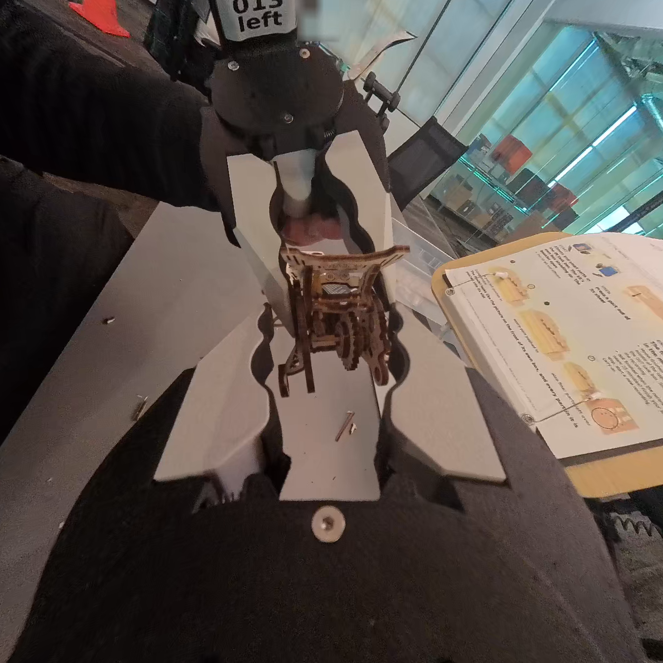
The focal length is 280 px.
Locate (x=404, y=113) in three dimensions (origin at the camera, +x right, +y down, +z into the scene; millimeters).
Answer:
(1152, -3455, 4407)

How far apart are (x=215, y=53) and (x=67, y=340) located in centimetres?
207.9

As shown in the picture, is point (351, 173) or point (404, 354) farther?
point (351, 173)

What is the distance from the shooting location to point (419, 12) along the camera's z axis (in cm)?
362.3

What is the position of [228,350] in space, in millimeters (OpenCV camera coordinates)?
(-36, 7, 97)

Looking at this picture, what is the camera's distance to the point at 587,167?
168.99 inches

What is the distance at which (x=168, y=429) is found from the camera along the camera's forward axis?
0.230ft

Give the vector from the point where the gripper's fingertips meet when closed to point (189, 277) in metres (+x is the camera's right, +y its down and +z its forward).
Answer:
(-0.206, -0.063, 0.248)

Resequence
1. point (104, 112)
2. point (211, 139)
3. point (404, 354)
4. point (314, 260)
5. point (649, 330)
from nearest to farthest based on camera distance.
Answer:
point (404, 354)
point (314, 260)
point (211, 139)
point (104, 112)
point (649, 330)

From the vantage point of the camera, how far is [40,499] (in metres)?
0.206

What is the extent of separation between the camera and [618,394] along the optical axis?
0.989 ft

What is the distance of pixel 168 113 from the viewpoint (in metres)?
0.228

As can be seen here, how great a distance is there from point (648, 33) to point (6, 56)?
15.227 ft

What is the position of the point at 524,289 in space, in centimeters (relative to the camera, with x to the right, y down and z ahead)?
(27.5, -6.0, 39.8)

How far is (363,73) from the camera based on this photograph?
5.894 feet

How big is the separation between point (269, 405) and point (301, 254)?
73 millimetres

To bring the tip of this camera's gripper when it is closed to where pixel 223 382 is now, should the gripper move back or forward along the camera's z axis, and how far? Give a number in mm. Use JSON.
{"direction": "back", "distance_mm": 69}

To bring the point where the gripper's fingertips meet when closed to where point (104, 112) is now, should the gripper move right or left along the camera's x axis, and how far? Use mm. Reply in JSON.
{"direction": "left", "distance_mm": 188}

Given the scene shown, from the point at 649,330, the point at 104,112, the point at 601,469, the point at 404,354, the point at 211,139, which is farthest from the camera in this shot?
the point at 649,330

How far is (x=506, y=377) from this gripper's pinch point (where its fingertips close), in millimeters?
271

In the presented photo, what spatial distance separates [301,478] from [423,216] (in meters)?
4.687

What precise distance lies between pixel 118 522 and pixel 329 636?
43mm

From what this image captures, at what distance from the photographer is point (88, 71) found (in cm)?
22.3

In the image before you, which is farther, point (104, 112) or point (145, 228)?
point (145, 228)

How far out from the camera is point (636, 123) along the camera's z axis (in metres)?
3.897

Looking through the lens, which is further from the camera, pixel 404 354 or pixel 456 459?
pixel 404 354

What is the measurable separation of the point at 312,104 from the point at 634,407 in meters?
0.411
